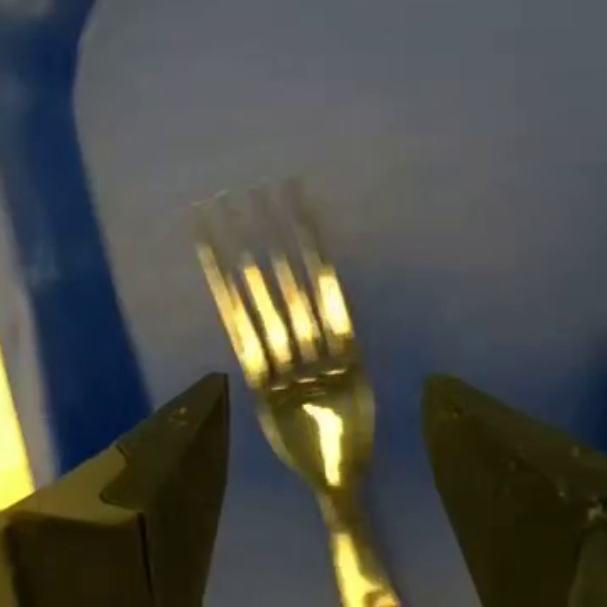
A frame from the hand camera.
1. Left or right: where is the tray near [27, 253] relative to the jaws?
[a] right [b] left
[b]
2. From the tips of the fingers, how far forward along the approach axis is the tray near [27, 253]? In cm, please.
2.1 centimeters
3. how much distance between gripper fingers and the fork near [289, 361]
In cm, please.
1.8 centimeters
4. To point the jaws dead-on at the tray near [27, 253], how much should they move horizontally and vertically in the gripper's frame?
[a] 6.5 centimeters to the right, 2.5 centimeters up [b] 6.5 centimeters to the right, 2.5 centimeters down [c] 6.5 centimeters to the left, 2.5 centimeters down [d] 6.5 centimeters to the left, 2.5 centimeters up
[d]
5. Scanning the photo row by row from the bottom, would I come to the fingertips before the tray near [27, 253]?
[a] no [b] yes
[b]
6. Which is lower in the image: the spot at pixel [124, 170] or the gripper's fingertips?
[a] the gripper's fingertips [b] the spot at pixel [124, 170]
[a]
